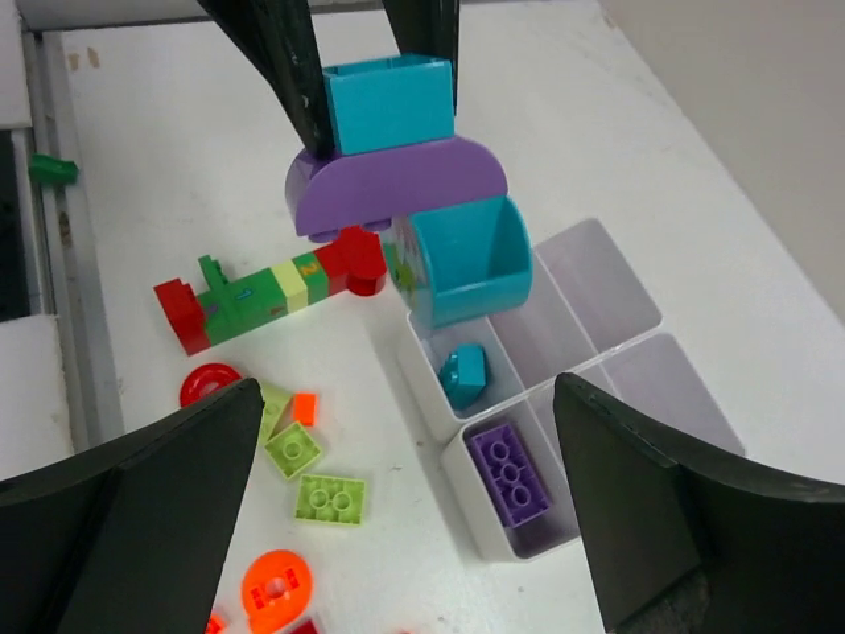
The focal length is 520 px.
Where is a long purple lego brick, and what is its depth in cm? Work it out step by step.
Location: (499, 456)
Edges: (488, 431), (529, 520)
Size in the image = sqrt((529 - 488)^2 + (520 - 431)^2) = 98 px
True size ≈ 6.4 cm
Distance = focal length * true size / size in the image = 520 * 6.4 / 98 = 34.0 cm
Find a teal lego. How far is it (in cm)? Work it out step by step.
Location: (391, 102)
Edges: (331, 112), (452, 92)
Size in the image = sqrt((452 - 331)^2 + (112 - 92)^2) = 123 px
True size ≈ 3.3 cm
Distance = focal length * true size / size in the image = 520 * 3.3 / 123 = 14.0 cm
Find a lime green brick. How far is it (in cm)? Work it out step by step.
Location: (330, 501)
Edges: (298, 496), (363, 503)
Size in the image = sqrt((363 - 298)^2 + (503 - 496)^2) = 65 px
True size ≈ 4.6 cm
Distance = focal length * true size / size in the image = 520 * 4.6 / 65 = 36.8 cm
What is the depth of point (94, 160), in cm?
48.0
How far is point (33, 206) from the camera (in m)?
0.45
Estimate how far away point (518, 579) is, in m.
0.39
